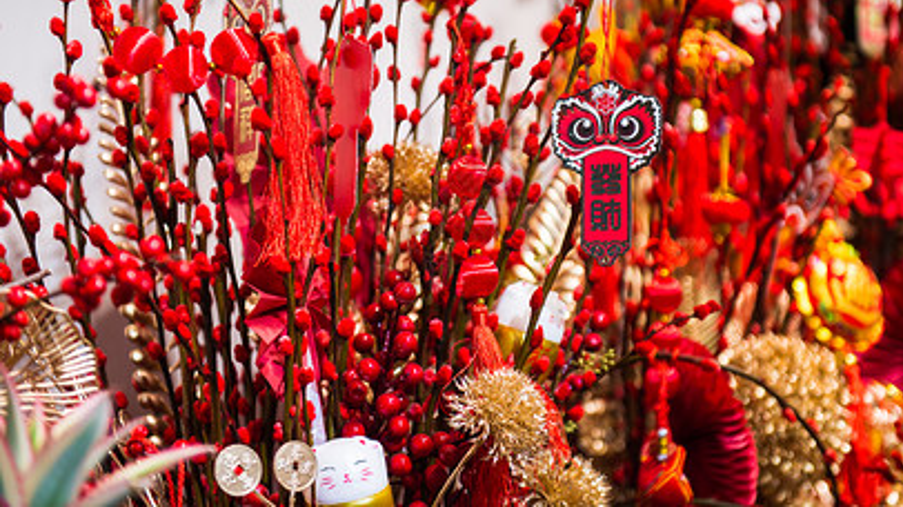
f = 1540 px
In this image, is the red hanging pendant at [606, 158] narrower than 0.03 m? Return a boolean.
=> false
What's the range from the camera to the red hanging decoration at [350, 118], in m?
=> 0.83
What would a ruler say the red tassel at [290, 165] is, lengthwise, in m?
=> 0.12
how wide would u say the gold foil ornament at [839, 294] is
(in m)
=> 0.06
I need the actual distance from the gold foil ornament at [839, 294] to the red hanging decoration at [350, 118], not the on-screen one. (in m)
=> 0.42
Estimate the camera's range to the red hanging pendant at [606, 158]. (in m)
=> 0.85
